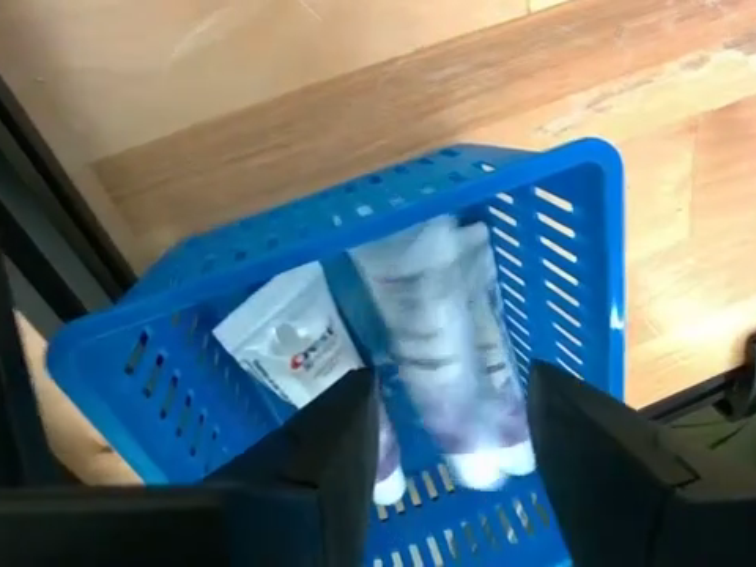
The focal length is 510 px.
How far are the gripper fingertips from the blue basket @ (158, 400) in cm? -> 8 cm
